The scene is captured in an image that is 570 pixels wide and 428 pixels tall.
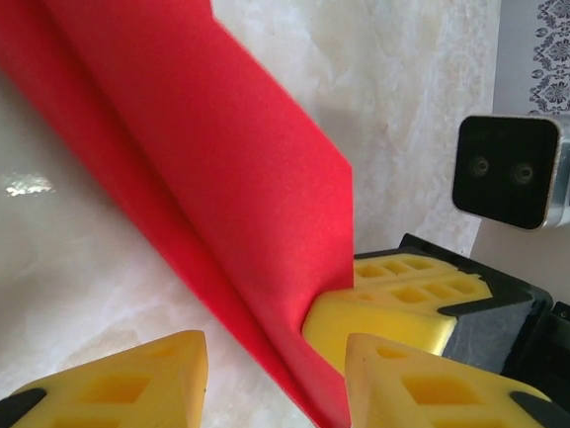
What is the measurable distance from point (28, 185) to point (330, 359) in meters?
0.087

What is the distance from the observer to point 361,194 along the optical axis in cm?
23.9

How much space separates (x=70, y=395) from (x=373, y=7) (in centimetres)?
24.2

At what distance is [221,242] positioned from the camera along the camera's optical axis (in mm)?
100

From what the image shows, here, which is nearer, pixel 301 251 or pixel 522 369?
pixel 301 251

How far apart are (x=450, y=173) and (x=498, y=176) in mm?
279

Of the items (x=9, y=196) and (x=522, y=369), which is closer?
(x=9, y=196)

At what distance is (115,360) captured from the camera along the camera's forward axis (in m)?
0.074

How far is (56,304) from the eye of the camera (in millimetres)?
101

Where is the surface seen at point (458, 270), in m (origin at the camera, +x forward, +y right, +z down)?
(0.132, 0.058, 0.019)

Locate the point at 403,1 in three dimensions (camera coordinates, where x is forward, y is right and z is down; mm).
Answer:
(263, 81, -145)

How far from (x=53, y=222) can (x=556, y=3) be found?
729mm

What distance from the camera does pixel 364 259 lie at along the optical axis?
0.134 meters

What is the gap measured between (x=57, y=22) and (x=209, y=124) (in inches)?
1.59

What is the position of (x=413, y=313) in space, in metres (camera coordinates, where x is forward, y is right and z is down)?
(0.098, 0.032, 0.025)

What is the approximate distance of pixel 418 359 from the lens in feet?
0.250

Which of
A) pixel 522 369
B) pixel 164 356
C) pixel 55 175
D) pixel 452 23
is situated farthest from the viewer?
pixel 452 23

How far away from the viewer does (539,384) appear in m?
0.122

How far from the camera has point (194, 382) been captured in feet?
0.265

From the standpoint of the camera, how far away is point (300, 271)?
10.1 centimetres

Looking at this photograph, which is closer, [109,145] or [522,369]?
[109,145]

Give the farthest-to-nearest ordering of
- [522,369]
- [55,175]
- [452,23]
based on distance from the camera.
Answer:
[452,23] > [522,369] > [55,175]
